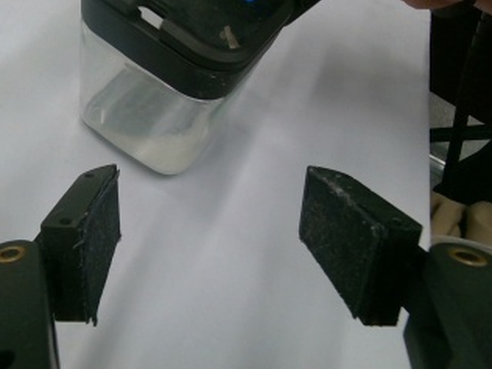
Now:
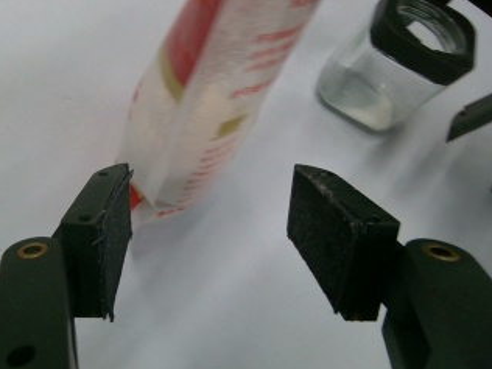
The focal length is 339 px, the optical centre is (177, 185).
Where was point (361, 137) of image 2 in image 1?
[174, 172]
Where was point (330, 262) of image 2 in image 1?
on the gripper
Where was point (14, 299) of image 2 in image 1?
on the gripper
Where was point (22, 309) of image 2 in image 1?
on the gripper
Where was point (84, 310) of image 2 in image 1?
on the gripper
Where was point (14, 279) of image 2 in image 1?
on the gripper
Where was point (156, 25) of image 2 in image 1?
out of view
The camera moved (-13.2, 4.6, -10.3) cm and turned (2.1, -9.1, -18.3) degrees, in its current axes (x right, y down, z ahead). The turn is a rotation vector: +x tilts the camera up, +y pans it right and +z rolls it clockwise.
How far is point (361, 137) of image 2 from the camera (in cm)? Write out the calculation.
Same point in image 1: (174, 172)
Lens distortion: small
With the camera's turn undone = (174, 172) rotated by (-2.1, 9.1, 18.3) degrees = (230, 192)
Disparity in x = 230 - 361 = -131 px
Pixels from centre = 230 - 177 = 53 px
Depth = (focal length * move right - pixels from centre * move ahead) / disparity = (339 * (-13.2) - 53 * (-10.3)) / (-131) = (-4474.8 - (-545.9)) / (-131) = -3928.9 / (-131) = 30.0 cm
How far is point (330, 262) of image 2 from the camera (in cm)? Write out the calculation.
Same point in image 1: it moves with the camera, so can't triangulate
Depth ~ 8.2 cm
